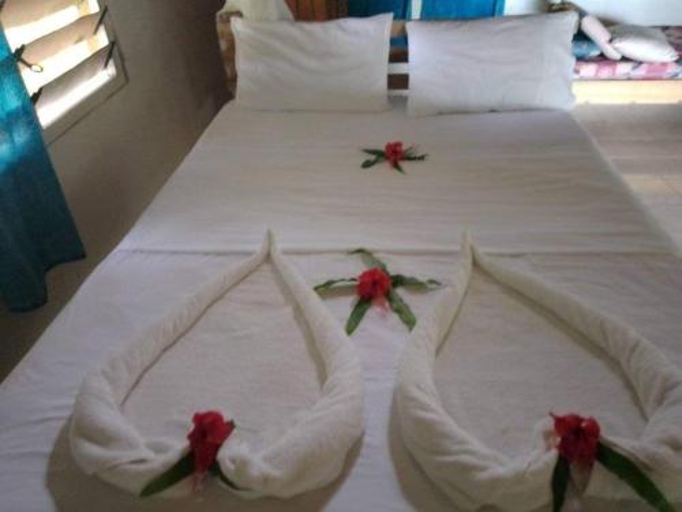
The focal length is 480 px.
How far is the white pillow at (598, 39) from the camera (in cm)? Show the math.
Edge pixels: (582, 17), (620, 59)
Real span ≈ 28.8 cm
Span in pixels = √((620 - 582)² + (59 - 17)²) = 57 px
Distance = focal length · real span / span in pixels = 480 · 28.8 / 57 = 242.5 cm
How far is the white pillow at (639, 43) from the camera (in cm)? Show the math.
Edge pixels: (610, 43), (677, 52)
Real span ≈ 32.9 cm
Span in pixels = √((677 - 610)² + (52 - 43)²) = 68 px
Distance = focal length · real span / span in pixels = 480 · 32.9 / 68 = 232.2 cm
